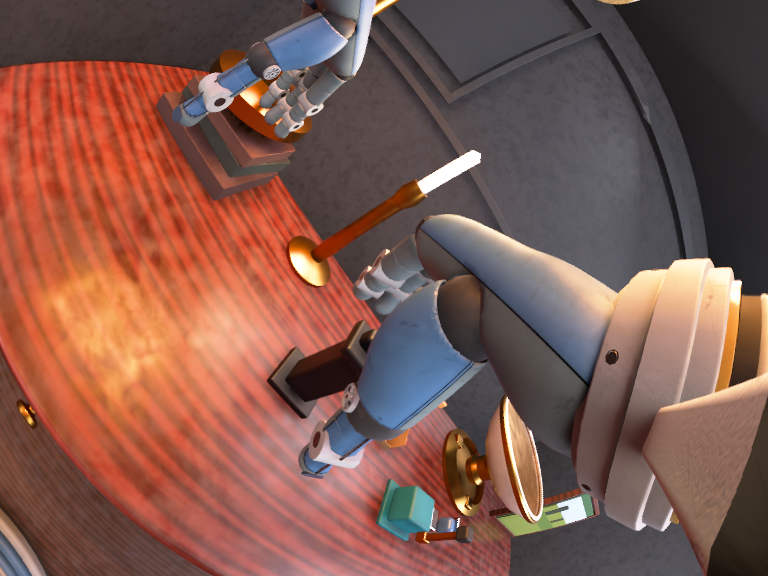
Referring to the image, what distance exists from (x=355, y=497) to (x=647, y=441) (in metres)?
0.598

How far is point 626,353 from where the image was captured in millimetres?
55

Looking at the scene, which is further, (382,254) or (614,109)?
(614,109)

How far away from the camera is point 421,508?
0.508 m

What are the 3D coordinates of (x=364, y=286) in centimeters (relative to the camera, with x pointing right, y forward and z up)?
(-1.9, 29.2, 0.1)

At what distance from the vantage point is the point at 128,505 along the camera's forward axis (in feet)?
0.598

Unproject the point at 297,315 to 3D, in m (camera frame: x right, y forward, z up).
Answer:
(-0.182, 0.604, -0.058)

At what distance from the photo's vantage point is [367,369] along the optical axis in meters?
0.139

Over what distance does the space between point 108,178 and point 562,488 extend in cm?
331.1

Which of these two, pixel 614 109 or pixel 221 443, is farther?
pixel 614 109

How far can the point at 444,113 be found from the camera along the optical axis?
1.594 meters

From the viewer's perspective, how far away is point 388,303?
32.1cm

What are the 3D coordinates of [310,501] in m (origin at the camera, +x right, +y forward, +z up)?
(-0.125, 0.402, -0.363)

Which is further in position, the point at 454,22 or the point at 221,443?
the point at 454,22

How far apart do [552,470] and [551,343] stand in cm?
314.0

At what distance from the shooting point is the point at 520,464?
0.745m

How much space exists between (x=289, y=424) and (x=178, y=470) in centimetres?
21.8

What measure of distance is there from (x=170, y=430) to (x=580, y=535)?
9.322 ft

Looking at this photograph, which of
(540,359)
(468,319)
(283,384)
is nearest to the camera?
(540,359)

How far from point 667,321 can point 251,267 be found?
0.602 metres

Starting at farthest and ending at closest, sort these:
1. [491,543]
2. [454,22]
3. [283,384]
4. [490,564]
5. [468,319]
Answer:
1. [454,22]
2. [491,543]
3. [490,564]
4. [283,384]
5. [468,319]

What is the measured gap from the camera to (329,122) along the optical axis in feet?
5.813

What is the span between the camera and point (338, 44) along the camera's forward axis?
8.01 inches
